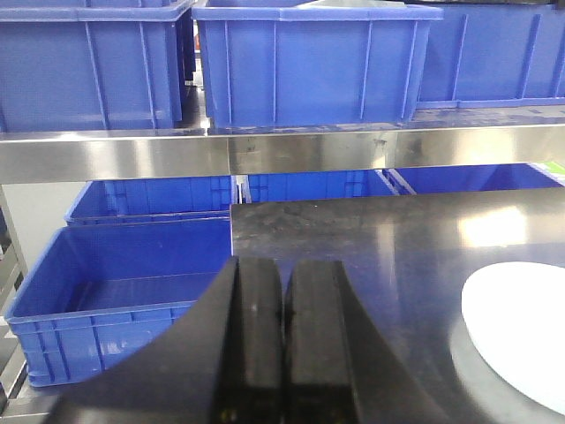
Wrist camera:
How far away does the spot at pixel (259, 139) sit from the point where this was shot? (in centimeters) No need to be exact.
~59 centimeters
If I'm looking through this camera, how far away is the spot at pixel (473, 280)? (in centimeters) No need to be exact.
~43 centimeters
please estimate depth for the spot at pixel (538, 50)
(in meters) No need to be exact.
~0.75 meters
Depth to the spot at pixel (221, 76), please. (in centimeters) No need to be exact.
~61 centimeters
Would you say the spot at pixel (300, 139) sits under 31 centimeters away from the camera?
No
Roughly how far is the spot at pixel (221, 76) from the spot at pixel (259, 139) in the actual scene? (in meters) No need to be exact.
~0.11 meters
